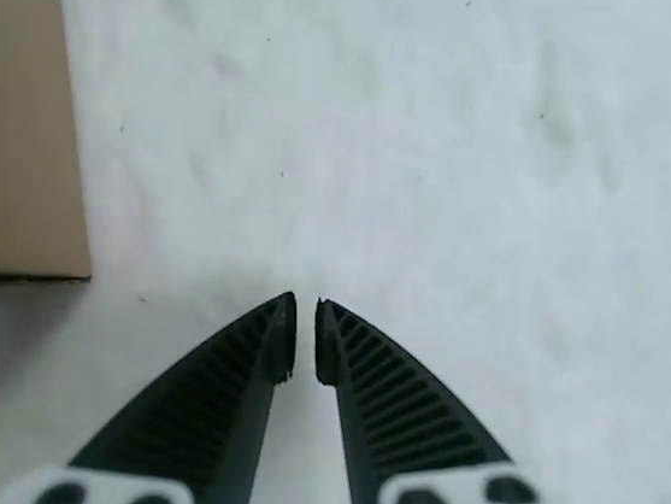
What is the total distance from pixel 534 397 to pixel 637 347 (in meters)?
0.035

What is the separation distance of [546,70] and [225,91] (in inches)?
3.76

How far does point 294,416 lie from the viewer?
15.8cm

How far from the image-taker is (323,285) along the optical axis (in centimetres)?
15.9

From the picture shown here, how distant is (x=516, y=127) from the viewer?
164mm

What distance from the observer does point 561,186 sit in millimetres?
166

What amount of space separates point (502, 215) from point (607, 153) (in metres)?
0.037

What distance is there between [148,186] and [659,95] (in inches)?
6.12

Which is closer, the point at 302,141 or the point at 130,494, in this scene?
the point at 130,494

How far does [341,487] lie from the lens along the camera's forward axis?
0.521 ft

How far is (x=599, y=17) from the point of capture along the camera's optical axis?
169 millimetres

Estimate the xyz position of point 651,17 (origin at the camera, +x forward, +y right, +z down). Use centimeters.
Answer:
(17.1, 9.6, -7.2)

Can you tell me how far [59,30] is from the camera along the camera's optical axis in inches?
5.82

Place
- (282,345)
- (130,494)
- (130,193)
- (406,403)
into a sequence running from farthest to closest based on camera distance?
(130,193) → (282,345) → (406,403) → (130,494)

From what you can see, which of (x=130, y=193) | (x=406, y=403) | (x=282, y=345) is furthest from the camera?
(x=130, y=193)

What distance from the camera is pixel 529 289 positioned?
0.540 ft

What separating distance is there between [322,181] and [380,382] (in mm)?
73

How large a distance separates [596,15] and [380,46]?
6.7cm

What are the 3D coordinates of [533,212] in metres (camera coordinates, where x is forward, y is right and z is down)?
(0.165, 0.059, -0.012)

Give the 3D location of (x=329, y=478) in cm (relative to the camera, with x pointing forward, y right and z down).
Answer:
(15.8, -0.2, 6.5)

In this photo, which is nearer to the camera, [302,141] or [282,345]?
[282,345]

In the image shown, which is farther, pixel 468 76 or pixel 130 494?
pixel 468 76

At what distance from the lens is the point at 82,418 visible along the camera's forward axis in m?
0.152
